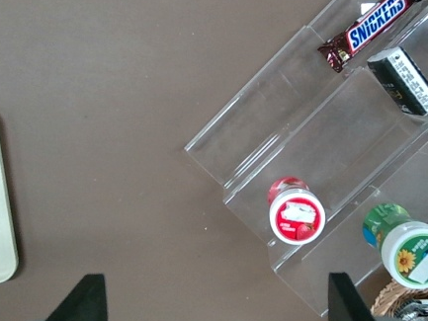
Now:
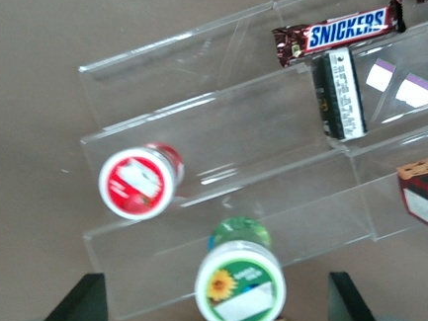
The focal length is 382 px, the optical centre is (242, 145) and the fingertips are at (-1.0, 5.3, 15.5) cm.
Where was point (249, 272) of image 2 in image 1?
[421, 243]
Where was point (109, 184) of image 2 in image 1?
[279, 227]
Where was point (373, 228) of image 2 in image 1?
out of view
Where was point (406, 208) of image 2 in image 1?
out of view
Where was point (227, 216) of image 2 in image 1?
[366, 209]
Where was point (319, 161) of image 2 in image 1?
[418, 139]
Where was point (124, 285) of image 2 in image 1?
[311, 291]
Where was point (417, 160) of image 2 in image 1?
out of view
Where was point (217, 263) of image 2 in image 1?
[397, 247]
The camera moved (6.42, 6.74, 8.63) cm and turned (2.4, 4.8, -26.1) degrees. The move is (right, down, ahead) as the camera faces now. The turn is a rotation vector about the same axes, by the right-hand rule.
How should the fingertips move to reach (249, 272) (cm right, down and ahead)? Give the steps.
In image 1: (421, 243)
Lens distortion: small
With the camera's turn undone = (421, 243) rotated by (-2.4, -4.8, 26.1) degrees = (324, 318)
Shift in x = 324 - 249 = 75 px
Pixels from centre = 324 - 242 = 82 px
Depth = (focal length * move right - pixels from centre * move ahead) / shift = (382 * 6.42 - 82 * 8.63) / 75 = (2452.44 - 707.66) / 75 = 1744.78 / 75 = 23.3 cm
Right of the camera = (x - centre x) * depth / focal length = (249 - 242) * 23.3 / 382 = 0.4 cm
Down from the camera = (y - centre y) * depth / focal length = (272 - 145) * 23.3 / 382 = 7.7 cm
Offset = (right, down, depth) - fingertips = (0.4, 7.7, 23.3) - (-1.0, 5.3, 15.5) = (1.4, 2.4, 7.8) cm
Between the fingers? no
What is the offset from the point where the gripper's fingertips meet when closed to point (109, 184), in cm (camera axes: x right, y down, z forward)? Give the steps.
In image 1: (279, 227)
Lens distortion: small
With the camera's turn undone = (279, 227) rotated by (-2.4, -4.8, 26.1) degrees = (204, 244)
Shift in x = 204 - 109 = 95 px
Pixels from centre = 204 - 242 = -38 px
Depth = (focal length * move right - pixels from centre * move ahead) / shift = (382 * 6.42 - (-38) * 8.63) / 95 = (2452.44 - (-327.94)) / 95 = 2780.38 / 95 = 29.3 cm
Right of the camera = (x - centre x) * depth / focal length = (109 - 242) * 29.3 / 382 = -10.2 cm
Down from the camera = (y - centre y) * depth / focal length = (184 - 145) * 29.3 / 382 = 3.0 cm
Offset = (right, down, depth) - fingertips = (-10.2, 3.0, 29.3) - (-1.0, 5.3, 15.5) = (-9.2, -2.3, 13.8) cm
Between the fingers? no
